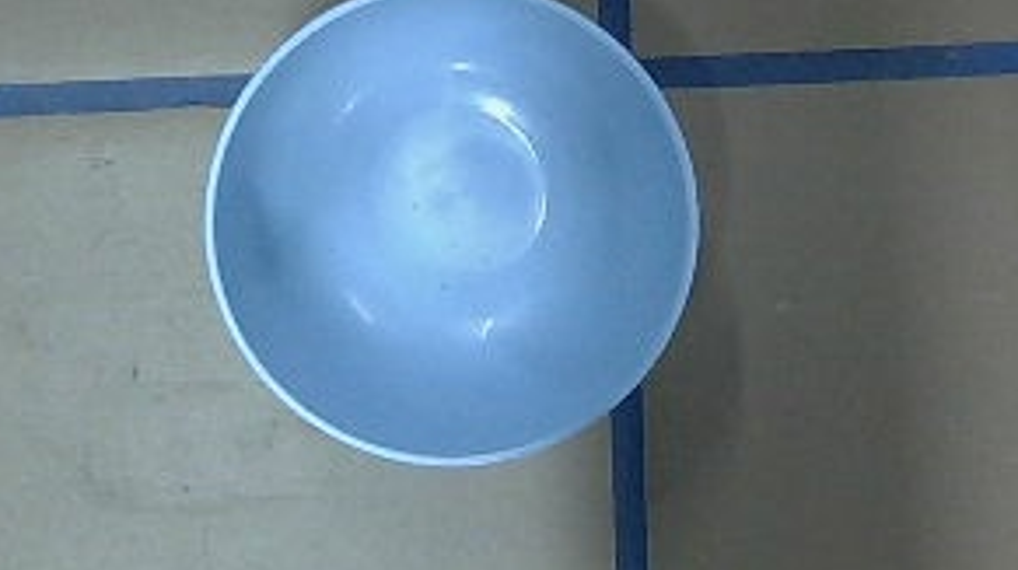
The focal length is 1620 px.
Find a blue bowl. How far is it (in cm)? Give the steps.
Position in the image: (449, 201)
Edge pixels: (208, 222), (697, 222)
Apparent span = 697 - 208 = 489 px
True span ≈ 14.2 cm
Distance = focal length · true span / apparent span = 1620 · 14.2 / 489 = 47.0 cm
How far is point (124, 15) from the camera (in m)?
0.499
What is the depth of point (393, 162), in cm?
49.9
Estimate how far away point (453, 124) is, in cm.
49.9
